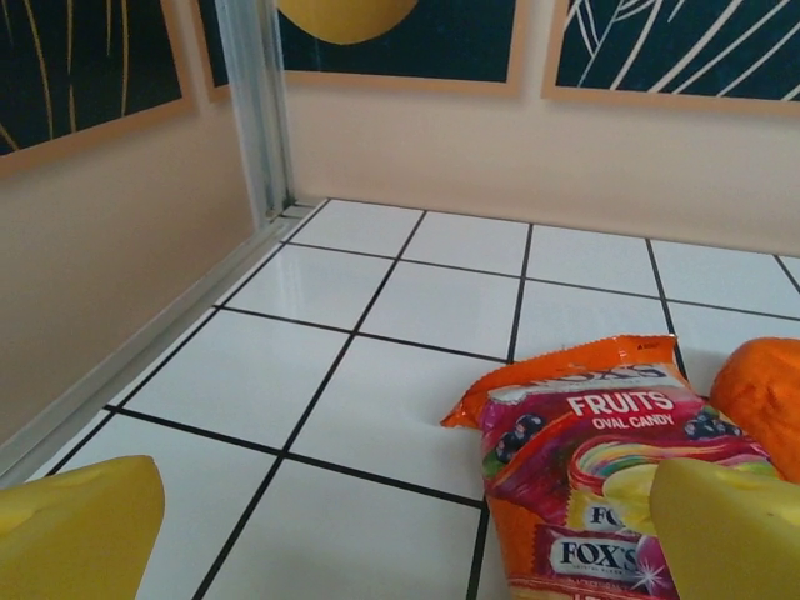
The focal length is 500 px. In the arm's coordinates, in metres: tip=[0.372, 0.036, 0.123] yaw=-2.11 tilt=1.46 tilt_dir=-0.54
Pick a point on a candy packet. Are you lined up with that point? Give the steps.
Candy packet: at (579, 424)
Going straight down, the gripper lands: below the picture
Error right in the picture ≈ 0.072 m
Error up in the picture ≈ 0.079 m
Picture right, in the arm's axes = (cos(yaw), sin(yaw)) = (cos(-2.11), sin(-2.11)) = (-0.513, -0.858)
Picture up, in the arm's axes = (-sin(yaw), cos(yaw)) = (0.858, -0.513)
Move = error right * picture right + error up * picture up = 0.072 * (-0.513, -0.858) + 0.079 * (0.858, -0.513) = (0.031, -0.102) m
Target = tip + move = (0.372, 0.036) + (0.031, -0.102) = (0.403, -0.066) m
Length of the move = sqrt(0.031^2 + (-0.102)^2) = 0.107 m
Lined up (within 0.02 m)? 0.107 >= 0.02, so no
